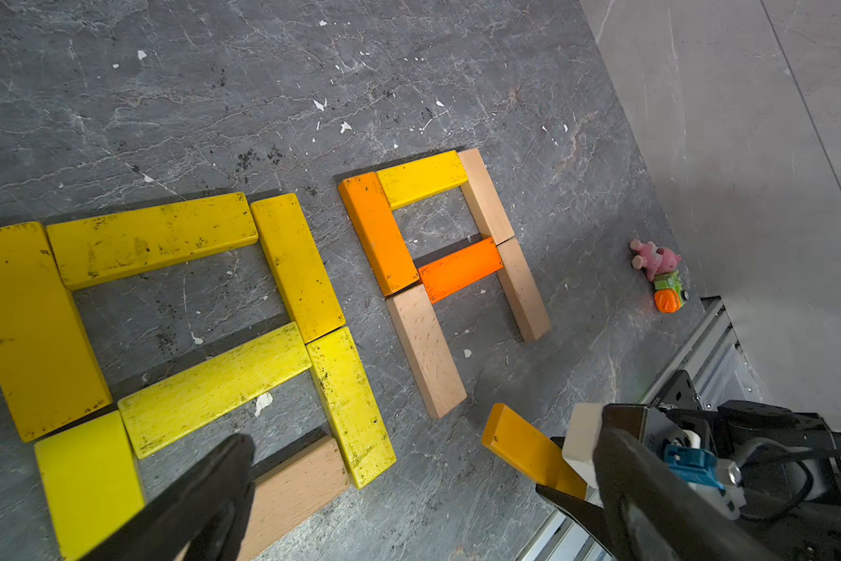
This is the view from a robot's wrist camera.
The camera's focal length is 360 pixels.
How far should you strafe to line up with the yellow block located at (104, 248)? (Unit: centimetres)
left 16.4 centimetres
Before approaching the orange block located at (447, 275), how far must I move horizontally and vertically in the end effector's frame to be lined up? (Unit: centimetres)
right 1.8 centimetres, down 5.9 centimetres
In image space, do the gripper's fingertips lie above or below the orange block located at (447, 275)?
below
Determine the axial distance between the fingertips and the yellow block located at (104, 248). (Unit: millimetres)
102 millimetres
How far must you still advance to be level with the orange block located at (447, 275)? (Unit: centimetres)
19.5 centimetres
